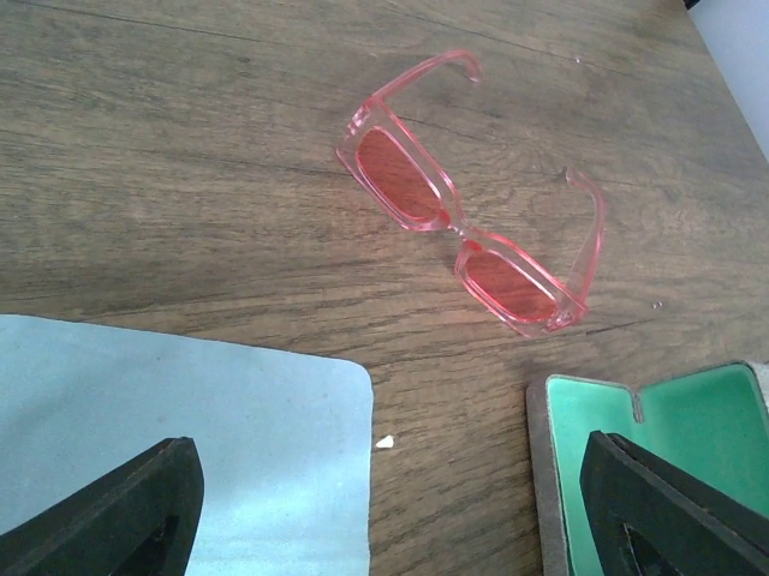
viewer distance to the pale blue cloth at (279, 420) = 7.1 inches
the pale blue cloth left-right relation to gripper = left
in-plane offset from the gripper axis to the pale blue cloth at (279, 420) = 1.7 inches to the left, then 1.9 inches down
